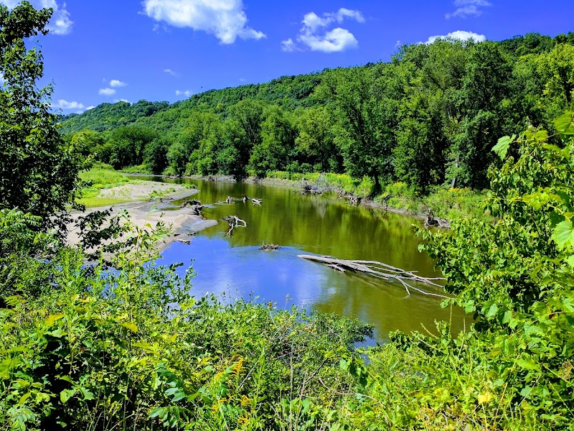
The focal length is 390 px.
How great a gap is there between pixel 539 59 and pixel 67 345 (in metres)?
42.8

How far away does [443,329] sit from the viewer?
205 inches

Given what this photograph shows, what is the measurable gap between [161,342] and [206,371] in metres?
0.58

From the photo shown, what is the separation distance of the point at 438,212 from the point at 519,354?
32.4 m

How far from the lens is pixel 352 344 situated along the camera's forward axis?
34.1 ft

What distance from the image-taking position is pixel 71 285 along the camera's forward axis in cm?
378

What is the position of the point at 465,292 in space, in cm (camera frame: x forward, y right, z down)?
(540, 235, 101)

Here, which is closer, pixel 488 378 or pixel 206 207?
pixel 488 378

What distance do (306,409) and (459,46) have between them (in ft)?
151

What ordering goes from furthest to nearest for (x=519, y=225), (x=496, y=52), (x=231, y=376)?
(x=496, y=52)
(x=519, y=225)
(x=231, y=376)

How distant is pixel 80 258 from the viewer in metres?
5.38

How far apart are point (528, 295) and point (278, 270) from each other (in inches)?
589

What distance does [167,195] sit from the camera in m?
45.9

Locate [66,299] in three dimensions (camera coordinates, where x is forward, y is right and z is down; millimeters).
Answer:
(3459, -2024, 765)

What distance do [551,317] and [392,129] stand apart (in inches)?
1939

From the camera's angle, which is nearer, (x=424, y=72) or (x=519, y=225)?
(x=519, y=225)

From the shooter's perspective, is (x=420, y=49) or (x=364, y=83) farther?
(x=420, y=49)

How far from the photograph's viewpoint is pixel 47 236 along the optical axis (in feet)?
21.3

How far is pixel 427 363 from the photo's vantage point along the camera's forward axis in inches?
163

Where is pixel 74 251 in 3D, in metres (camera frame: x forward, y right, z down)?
(6.11, -3.45, 0.57)

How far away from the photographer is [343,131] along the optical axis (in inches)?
2023

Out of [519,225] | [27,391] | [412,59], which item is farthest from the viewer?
[412,59]

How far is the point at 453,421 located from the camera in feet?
9.23
